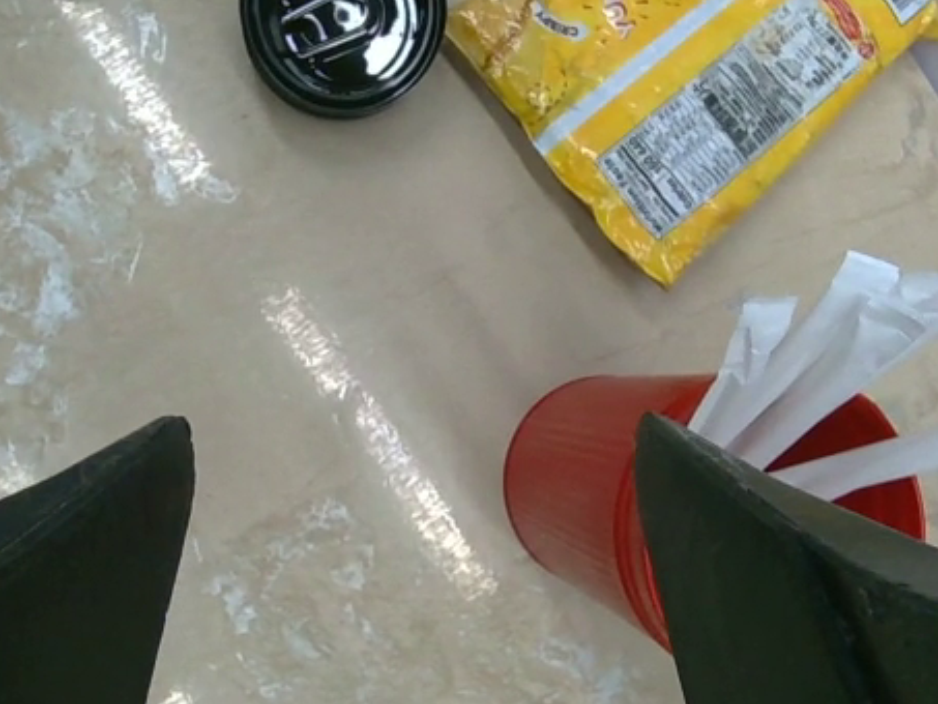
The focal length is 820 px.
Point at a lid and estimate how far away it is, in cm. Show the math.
Location: (342, 3)
Endpoints: (241, 8), (446, 8)
Size in pixels = 446 − 241 = 205 px
Actual size ≈ 9.0 cm
Depth = focal length × actual size ÷ size in pixels = 820 × 9.0 ÷ 205 = 36.0 cm
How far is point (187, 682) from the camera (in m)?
0.371
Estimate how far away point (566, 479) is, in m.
0.326
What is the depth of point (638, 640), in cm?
41.2
